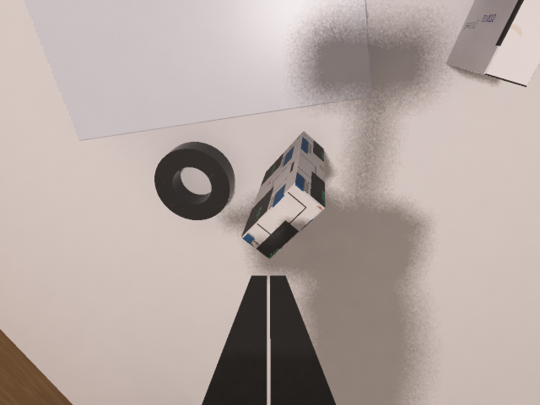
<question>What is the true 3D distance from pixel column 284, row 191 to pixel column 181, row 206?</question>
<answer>5.4 in</answer>
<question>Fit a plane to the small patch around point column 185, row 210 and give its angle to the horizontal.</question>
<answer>0 deg</answer>
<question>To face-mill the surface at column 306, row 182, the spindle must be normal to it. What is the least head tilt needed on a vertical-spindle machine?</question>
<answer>90 deg</answer>
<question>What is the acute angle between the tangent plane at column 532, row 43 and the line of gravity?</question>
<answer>90 deg</answer>
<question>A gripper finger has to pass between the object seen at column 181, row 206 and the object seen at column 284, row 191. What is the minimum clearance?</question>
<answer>1.1 in</answer>
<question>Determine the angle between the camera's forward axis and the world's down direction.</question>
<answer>26 deg</answer>
